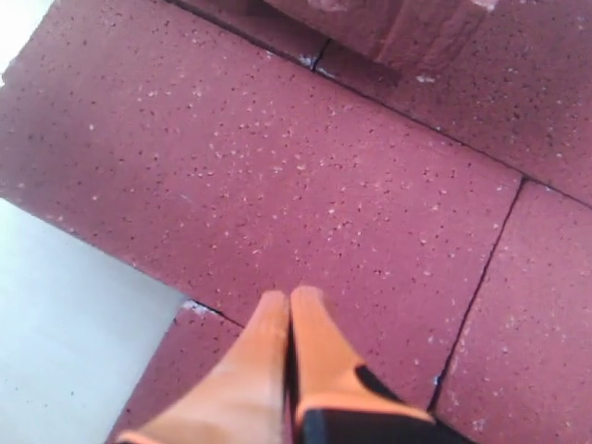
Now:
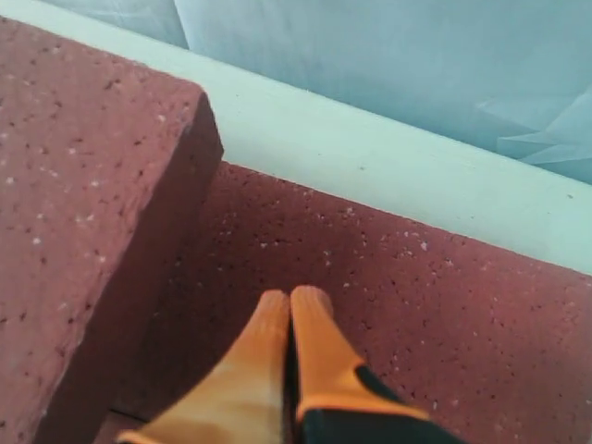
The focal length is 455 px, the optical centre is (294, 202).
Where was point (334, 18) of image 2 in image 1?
out of view
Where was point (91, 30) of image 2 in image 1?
out of view
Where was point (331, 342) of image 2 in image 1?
on the gripper
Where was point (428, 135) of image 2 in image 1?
out of view
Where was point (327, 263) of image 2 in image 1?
[581, 27]
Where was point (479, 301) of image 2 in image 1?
out of view
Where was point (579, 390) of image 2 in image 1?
out of view
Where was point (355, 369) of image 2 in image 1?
on the gripper
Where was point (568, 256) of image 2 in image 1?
out of view
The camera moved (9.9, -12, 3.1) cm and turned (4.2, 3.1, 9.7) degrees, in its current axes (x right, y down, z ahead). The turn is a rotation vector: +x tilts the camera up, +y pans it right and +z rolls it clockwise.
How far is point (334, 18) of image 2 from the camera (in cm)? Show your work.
In image 1: out of view, so can't triangulate
Depth by eye ≈ 25.3 cm
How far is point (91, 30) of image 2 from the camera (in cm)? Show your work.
In image 1: out of view, so can't triangulate
Depth by eye ≈ 30.0 cm
